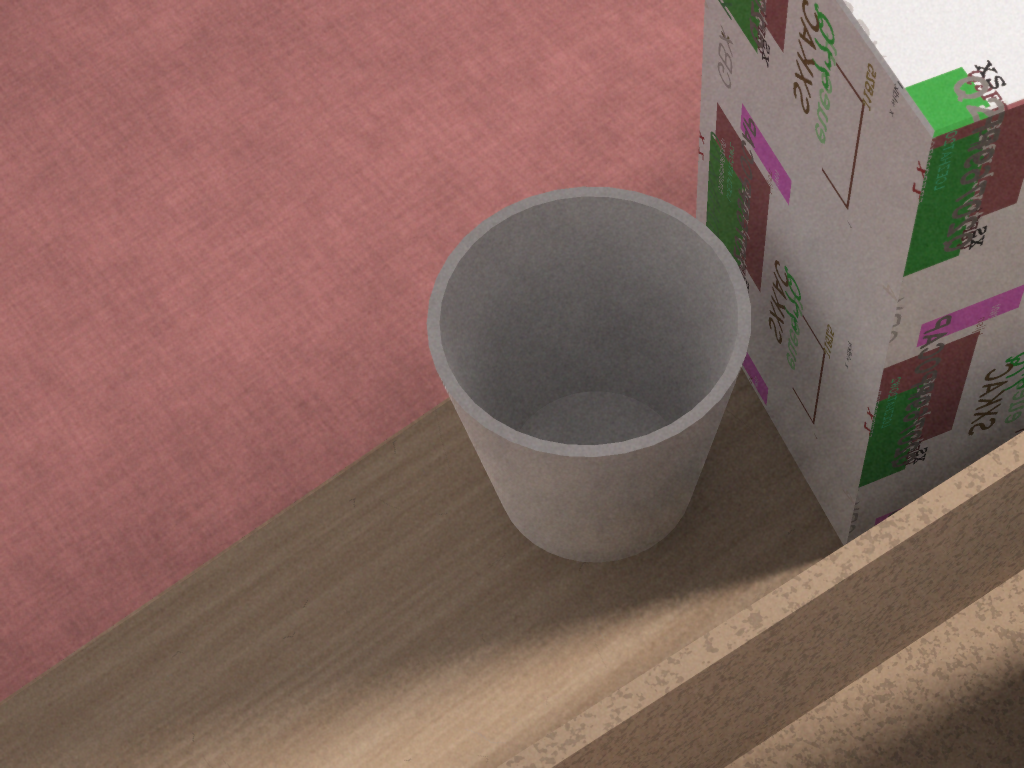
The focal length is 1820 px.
Would pixel (238,681) be farther from the viewpoint than pixel (591,114)? Return a boolean.
=> False
What is the distance between pixel (862,730) and the cup @ (591,362), measured point to point? Report lengths in cm.
=> ~12 centimetres.
From the camera, how far is the cup @ (591,362)? Report lengths in cm.
=> ~49 centimetres.
distance from camera to pixel (981,673)? Report lengths in cm.
=> ~45 centimetres.
How far is pixel (357,291) from pixel (981,673)? Report lengths in cm.
=> ~123 centimetres.
Work out how far pixel (591,114) is from pixel (450,355). Report lengths in cm.
=> ~133 centimetres.
